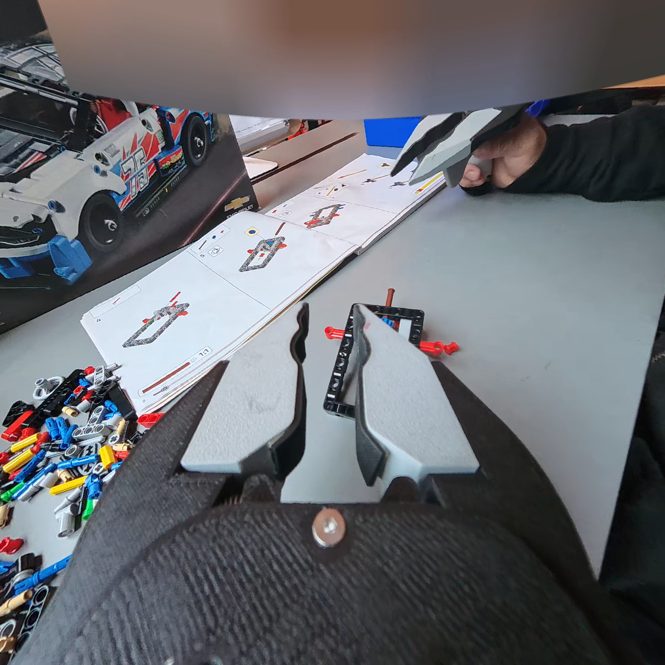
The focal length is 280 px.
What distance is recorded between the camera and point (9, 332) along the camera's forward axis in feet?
1.030

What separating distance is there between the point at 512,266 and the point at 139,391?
1.147 ft

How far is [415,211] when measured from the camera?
370mm

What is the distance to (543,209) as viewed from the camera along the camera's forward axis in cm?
32.7

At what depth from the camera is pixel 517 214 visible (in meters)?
0.328

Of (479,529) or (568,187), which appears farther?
(568,187)

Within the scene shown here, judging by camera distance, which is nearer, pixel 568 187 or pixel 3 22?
pixel 3 22

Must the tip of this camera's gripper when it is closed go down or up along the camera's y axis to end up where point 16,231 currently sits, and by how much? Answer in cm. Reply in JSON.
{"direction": "up", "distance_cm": 8.8}

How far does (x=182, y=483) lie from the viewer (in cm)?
6.0

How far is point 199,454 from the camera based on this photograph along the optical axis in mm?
66

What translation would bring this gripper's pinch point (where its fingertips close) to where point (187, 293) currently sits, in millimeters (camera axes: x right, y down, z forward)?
(-162, -29, 162)

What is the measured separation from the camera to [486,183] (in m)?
0.364

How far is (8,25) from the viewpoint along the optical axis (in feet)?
0.755

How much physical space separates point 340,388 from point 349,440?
0.035 meters

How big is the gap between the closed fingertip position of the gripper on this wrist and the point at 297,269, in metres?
0.171

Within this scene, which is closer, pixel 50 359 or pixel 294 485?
pixel 294 485

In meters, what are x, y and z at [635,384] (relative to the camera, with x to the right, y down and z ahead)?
(0.190, 0.033, 0.175)

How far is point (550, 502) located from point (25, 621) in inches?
9.08

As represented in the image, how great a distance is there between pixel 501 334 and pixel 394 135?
0.511 m

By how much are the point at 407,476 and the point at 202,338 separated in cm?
24.2

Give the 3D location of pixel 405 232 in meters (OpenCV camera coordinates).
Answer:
(0.088, -0.120, 0.337)

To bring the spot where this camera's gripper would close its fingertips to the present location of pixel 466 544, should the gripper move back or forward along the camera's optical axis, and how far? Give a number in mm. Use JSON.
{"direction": "back", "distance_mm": 105}

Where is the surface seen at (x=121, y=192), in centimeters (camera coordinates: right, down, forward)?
(-24.8, -16.4, 32.7)

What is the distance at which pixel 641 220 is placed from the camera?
0.286 metres

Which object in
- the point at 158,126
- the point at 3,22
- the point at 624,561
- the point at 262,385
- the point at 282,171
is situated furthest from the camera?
the point at 282,171

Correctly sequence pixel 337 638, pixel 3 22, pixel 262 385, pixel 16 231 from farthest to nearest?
1. pixel 16 231
2. pixel 3 22
3. pixel 262 385
4. pixel 337 638

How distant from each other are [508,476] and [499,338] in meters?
0.178
